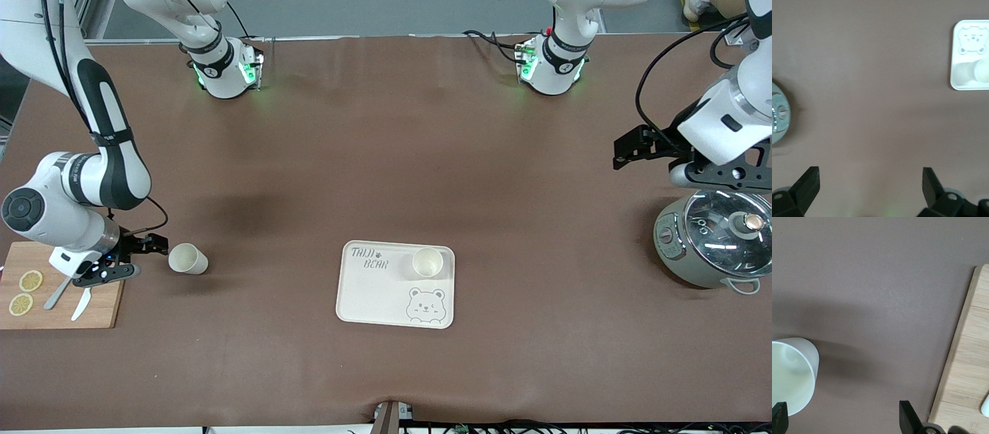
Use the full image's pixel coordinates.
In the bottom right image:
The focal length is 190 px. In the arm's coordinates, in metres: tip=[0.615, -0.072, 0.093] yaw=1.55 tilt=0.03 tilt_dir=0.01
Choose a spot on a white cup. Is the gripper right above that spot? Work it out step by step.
White cup: pixel (777, 375)
Spot straight below the gripper: (846, 368)
Offset right in the image ≈ -0.084 m
Offset up in the image ≈ 0.000 m
Image right, in the arm's axes = (cos(yaw), sin(yaw)) = (cos(1.55), sin(1.55)) = (0.021, 1.000)
Image up, in the arm's axes = (-sin(yaw), cos(yaw)) = (-1.000, 0.021)
Move = offset right × image right + offset up × image up = -0.084 × (0.021, 1.000) + 0.000 × (-1.000, 0.021) = (-0.002, -0.084) m
New position = tip + move = (0.615, -0.072) + (-0.002, -0.084) = (0.613, -0.156) m
Length of the move = √((-0.002)² + (-0.084)²) = 0.084 m
Lined up (within 0.02 m)? 0.084 ≥ 0.02, so no
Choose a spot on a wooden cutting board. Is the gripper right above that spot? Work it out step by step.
Wooden cutting board: pixel (976, 359)
Spot straight below the gripper: (846, 368)
Offset right in the image ≈ 0.171 m
Offset up in the image ≈ 0.014 m
Image right, in the arm's axes = (cos(yaw), sin(yaw)) = (cos(1.55), sin(1.55)) = (0.021, 1.000)
Image up, in the arm's axes = (-sin(yaw), cos(yaw)) = (-1.000, 0.021)
Move = offset right × image right + offset up × image up = 0.171 × (0.021, 1.000) + 0.014 × (-1.000, 0.021) = (-0.010, 0.171) m
New position = tip + move = (0.615, -0.072) + (-0.010, 0.171) = (0.605, 0.099) m
Length of the move = √((-0.010)² + 0.171²) = 0.171 m
Lined up (within 0.02 m)? 0.171 ≥ 0.02, so no
